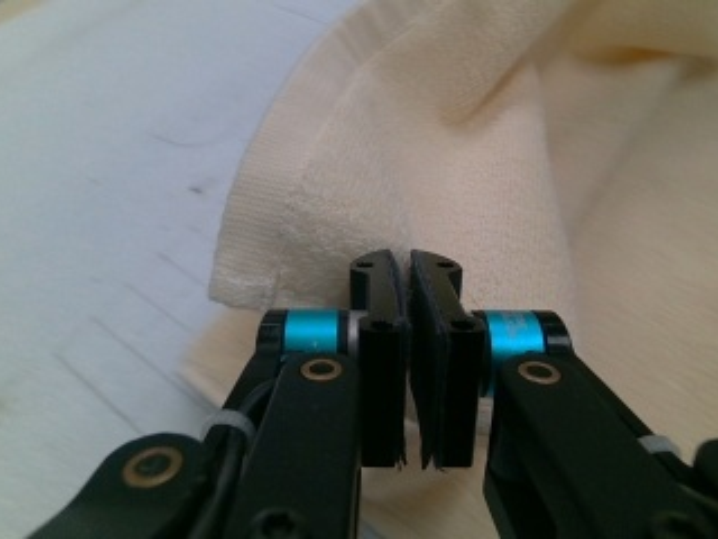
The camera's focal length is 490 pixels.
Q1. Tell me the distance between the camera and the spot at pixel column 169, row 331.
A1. 20.1 centimeters

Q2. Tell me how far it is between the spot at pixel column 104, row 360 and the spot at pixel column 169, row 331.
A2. 2.7 centimeters

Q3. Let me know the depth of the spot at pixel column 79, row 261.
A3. 22.3 centimeters

